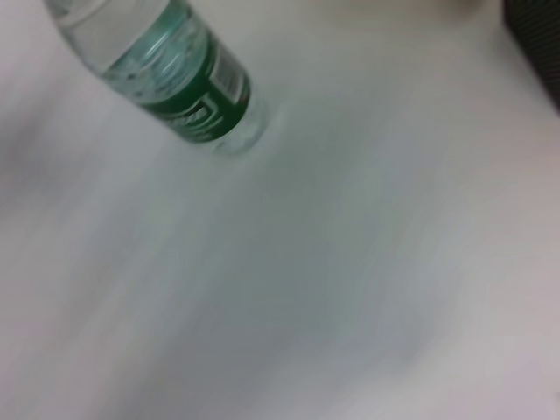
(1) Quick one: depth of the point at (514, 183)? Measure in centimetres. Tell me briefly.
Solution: It's 27.6 centimeters away.
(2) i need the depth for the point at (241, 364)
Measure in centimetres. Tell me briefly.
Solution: 30.2 centimeters or so.
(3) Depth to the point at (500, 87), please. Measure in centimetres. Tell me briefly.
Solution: Maybe 29.2 centimeters.
